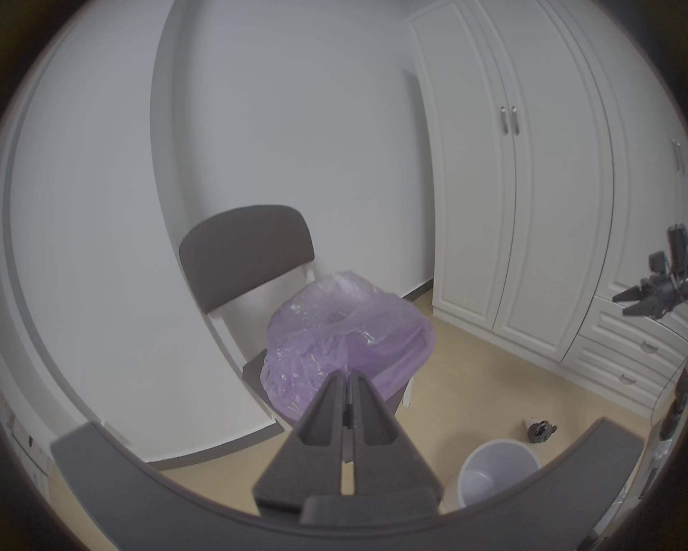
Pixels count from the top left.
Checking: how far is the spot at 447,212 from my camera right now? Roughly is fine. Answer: 0.83m
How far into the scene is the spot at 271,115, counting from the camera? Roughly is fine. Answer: 0.55m
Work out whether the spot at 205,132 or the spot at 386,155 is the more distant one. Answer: the spot at 386,155
